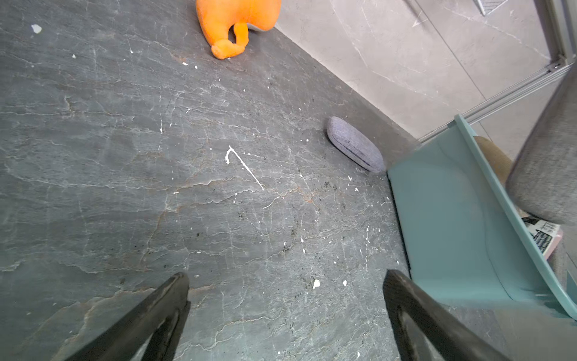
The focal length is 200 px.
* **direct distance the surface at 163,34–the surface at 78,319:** 31.0 centimeters
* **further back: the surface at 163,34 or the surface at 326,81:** the surface at 326,81
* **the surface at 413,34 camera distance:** 54.3 centimeters
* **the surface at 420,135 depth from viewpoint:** 84.7 centimeters
